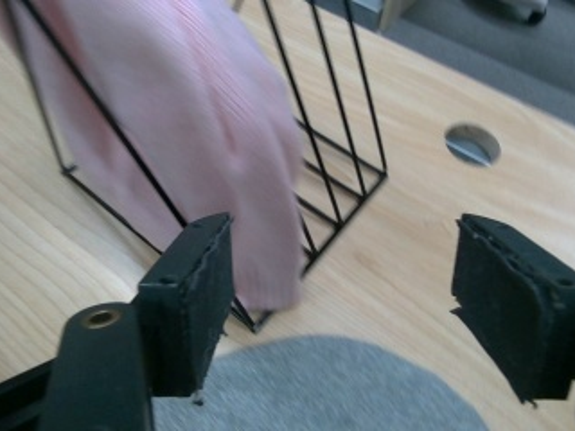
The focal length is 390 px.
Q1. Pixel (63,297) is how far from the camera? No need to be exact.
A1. 25 cm.

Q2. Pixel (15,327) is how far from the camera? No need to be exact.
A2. 24 cm.

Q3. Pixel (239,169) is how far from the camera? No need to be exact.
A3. 17 cm.

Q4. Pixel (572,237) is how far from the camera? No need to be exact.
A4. 29 cm.

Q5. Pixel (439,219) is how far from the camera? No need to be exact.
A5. 29 cm.

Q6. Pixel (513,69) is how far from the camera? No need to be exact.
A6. 133 cm.

